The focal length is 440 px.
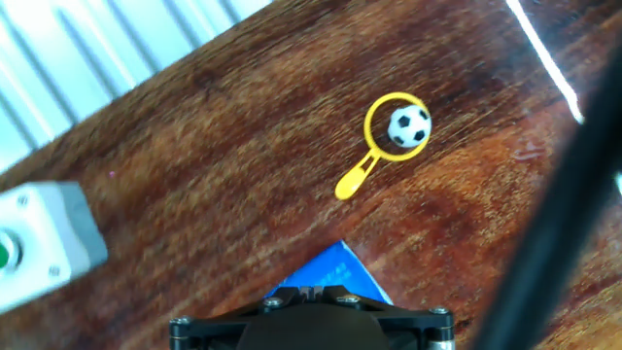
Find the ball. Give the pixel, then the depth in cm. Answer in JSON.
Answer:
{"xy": [410, 125], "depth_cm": 36.3}

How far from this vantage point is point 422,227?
402 millimetres

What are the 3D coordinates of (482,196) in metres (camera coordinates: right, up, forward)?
(0.155, -0.014, 0.406)

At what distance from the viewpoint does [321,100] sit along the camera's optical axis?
391mm

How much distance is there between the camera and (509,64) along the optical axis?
0.40 meters

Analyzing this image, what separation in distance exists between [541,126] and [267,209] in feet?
0.87

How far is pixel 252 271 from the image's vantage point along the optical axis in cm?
38.9

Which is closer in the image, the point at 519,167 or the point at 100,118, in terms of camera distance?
the point at 100,118

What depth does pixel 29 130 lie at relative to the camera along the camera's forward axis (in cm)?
37.2

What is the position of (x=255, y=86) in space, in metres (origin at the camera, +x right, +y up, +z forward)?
(-0.052, 0.084, 0.386)

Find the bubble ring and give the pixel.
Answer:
[386,143]

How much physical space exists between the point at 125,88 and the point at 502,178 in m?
0.34

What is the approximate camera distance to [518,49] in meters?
0.41

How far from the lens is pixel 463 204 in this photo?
40.4 cm

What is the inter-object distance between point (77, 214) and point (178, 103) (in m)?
0.12

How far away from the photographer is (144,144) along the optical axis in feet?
1.24

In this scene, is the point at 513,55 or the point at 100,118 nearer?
the point at 100,118

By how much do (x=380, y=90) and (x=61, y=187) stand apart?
0.28m
